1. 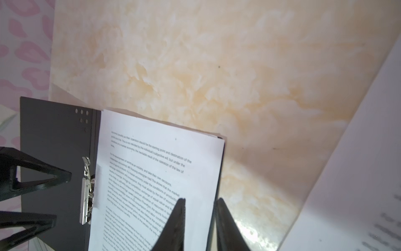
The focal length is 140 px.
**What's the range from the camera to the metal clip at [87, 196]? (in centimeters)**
22.1 centimeters

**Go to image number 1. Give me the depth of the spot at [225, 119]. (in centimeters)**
12.9 centimeters

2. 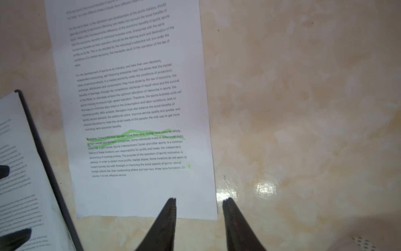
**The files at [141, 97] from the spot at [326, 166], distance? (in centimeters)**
23.1 centimeters

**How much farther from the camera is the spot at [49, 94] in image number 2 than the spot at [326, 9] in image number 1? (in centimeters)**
11.0 centimeters

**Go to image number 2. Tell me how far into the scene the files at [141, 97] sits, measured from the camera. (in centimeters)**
18.2 centimeters

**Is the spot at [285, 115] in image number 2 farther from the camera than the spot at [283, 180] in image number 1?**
yes

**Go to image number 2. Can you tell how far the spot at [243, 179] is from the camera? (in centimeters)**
17.2 centimeters

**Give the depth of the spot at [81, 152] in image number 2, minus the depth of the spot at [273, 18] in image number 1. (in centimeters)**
9.4 centimeters

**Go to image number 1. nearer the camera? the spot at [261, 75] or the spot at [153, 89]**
the spot at [261, 75]

